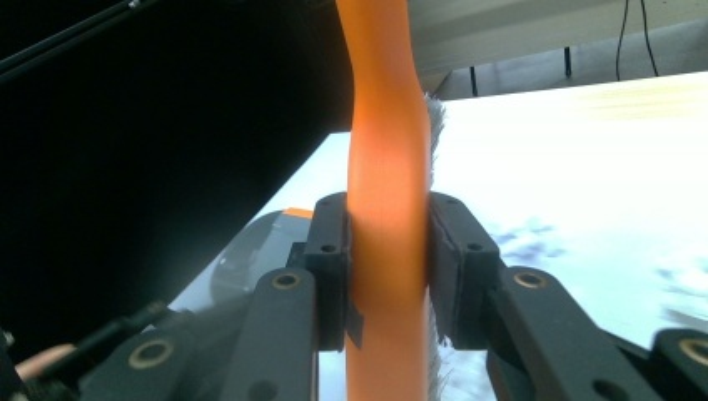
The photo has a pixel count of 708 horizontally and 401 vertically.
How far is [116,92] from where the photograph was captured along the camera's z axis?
2.806ft

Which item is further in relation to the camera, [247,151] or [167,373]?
[247,151]

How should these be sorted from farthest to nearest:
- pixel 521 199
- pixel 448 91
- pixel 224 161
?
1. pixel 448 91
2. pixel 224 161
3. pixel 521 199

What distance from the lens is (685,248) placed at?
0.22m

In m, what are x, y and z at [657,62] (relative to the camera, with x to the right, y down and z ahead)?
(0.997, -0.450, 1.183)

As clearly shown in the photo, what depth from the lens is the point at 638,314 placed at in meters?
0.20

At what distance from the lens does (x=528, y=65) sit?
5.830ft

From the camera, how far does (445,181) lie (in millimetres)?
366

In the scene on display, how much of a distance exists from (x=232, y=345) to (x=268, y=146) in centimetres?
111.1

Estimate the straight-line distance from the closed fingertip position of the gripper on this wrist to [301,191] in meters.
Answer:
0.39

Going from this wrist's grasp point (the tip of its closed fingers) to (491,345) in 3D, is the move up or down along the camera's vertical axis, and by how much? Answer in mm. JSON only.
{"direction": "down", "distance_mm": 22}

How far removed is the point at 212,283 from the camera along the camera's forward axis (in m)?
0.36

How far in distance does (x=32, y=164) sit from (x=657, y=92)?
1.06 metres

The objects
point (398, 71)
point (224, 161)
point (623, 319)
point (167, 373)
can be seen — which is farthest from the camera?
point (224, 161)

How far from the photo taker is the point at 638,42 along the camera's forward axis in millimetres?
1138

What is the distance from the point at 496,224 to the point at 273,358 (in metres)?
0.28

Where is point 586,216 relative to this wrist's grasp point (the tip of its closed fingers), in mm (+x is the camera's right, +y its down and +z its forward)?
(161, 6, 150)

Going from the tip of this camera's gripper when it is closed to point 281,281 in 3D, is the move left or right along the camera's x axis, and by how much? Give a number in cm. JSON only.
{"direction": "left", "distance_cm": 2.3}

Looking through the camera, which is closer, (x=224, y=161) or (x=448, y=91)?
(x=224, y=161)

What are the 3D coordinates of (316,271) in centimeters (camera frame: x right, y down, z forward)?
(-0.8, 1.5, 7.5)

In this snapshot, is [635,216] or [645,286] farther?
[635,216]

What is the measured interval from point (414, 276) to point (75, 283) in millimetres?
989

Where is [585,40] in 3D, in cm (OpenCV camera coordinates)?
(79.2, -54.3, 123.0)

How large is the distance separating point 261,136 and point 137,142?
0.34 m

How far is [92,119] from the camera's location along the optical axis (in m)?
0.83

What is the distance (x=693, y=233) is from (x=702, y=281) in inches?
1.40

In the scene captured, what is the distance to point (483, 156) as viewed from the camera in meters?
0.37
